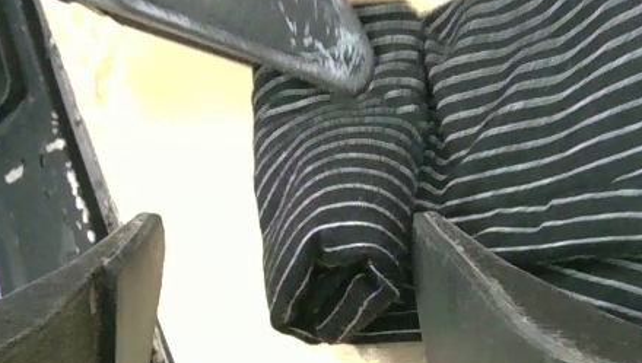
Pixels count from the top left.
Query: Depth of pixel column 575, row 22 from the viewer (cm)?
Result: About 16 centimeters from the camera.
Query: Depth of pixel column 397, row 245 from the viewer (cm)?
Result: About 15 centimeters from the camera.
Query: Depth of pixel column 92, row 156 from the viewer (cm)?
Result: About 27 centimeters from the camera.
